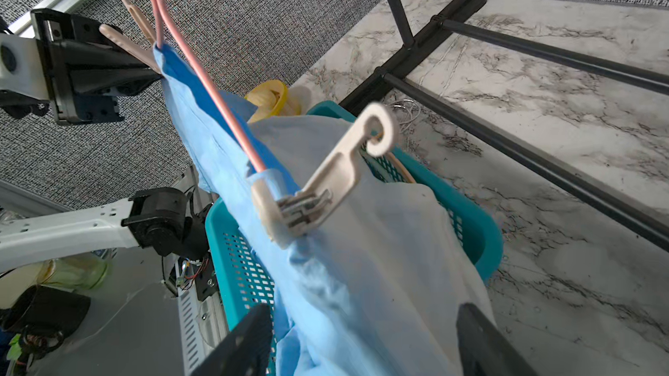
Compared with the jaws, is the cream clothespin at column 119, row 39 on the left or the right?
left
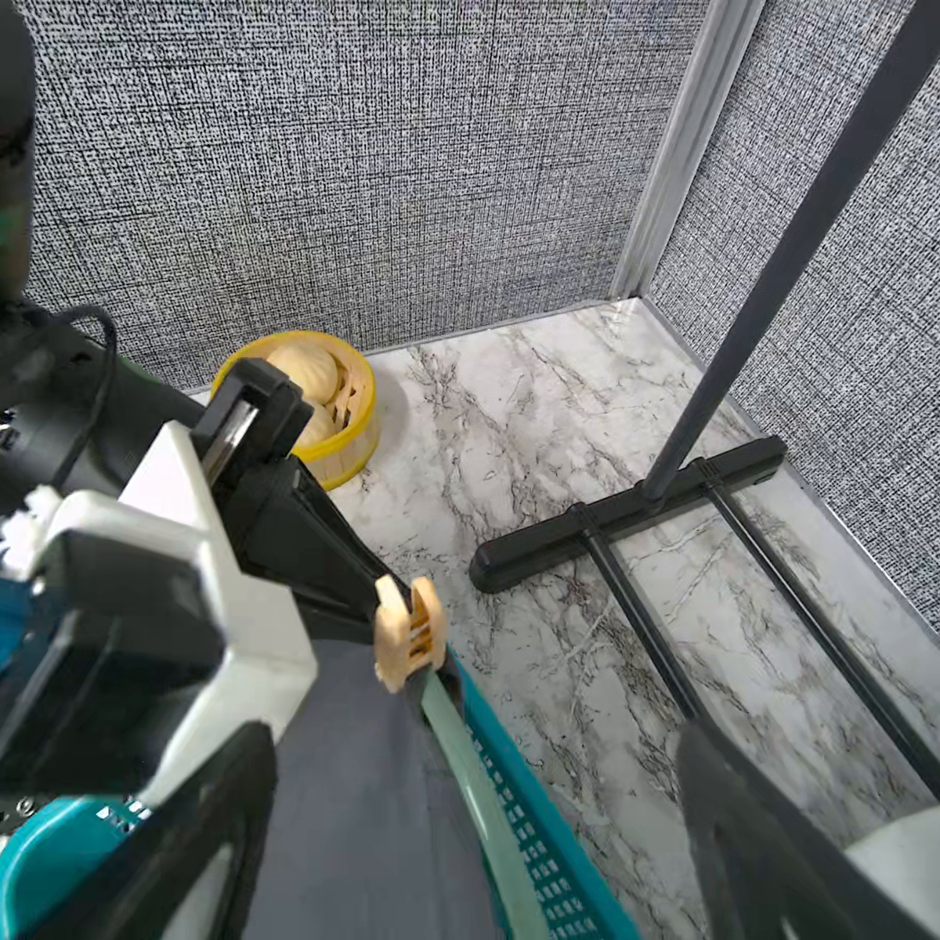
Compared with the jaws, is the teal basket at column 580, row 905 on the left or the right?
right
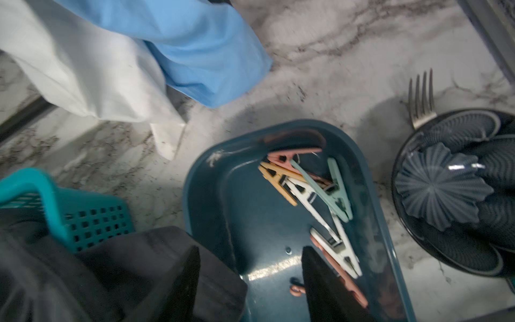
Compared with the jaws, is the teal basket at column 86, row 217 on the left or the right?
left
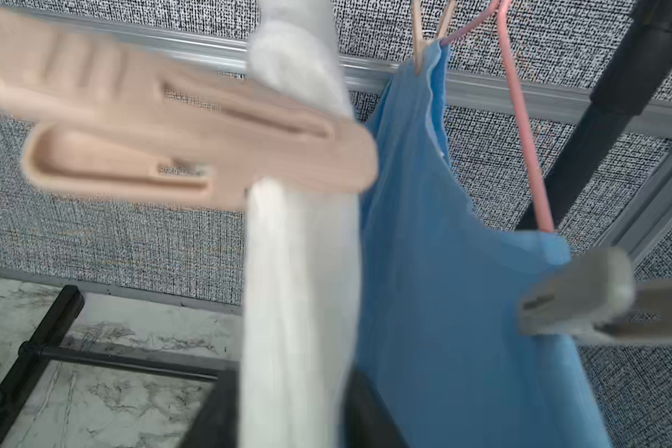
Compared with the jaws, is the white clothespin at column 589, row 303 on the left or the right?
right
